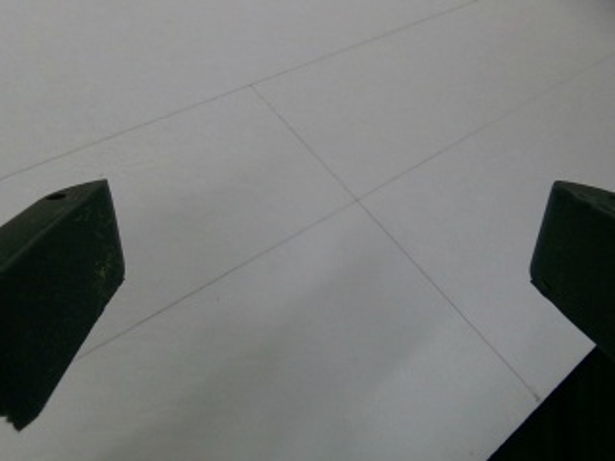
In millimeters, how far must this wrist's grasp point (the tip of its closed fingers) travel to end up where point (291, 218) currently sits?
80

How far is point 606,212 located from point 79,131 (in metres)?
0.210

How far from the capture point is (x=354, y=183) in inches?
7.95

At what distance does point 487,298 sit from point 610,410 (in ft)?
0.192

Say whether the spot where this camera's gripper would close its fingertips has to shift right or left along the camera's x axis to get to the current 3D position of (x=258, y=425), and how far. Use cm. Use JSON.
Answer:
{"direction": "left", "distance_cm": 1.9}

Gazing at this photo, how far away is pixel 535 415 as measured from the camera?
0.507ft

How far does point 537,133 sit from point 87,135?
0.782 ft

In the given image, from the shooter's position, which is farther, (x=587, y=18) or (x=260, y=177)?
(x=587, y=18)

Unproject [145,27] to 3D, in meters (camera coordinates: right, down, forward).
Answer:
(-0.097, -0.121, 0.246)

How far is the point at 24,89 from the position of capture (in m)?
0.209

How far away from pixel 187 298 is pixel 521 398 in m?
0.132

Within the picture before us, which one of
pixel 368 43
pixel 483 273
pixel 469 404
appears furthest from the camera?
pixel 368 43

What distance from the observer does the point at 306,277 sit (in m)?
0.173

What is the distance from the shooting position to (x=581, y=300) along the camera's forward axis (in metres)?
0.082

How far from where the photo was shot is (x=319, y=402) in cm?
14.7

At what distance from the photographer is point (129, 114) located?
0.685 feet

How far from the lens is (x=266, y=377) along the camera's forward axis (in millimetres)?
150

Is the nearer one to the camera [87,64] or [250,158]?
[250,158]

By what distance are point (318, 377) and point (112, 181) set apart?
0.124m

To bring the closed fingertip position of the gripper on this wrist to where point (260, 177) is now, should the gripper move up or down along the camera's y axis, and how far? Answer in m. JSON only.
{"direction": "up", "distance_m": 0.020}

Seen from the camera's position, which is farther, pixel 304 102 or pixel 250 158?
pixel 304 102

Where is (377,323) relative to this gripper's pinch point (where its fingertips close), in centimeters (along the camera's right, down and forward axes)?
(2.5, 4.1, 5.8)

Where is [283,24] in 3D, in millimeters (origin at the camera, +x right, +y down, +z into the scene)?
(-15, -131, 264)

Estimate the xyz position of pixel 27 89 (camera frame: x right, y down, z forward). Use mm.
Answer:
(-143, -72, 209)

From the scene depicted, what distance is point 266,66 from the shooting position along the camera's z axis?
24.0cm

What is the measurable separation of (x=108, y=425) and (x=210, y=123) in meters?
0.142

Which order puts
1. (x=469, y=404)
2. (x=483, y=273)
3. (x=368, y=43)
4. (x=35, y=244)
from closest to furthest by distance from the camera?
(x=35, y=244)
(x=469, y=404)
(x=483, y=273)
(x=368, y=43)
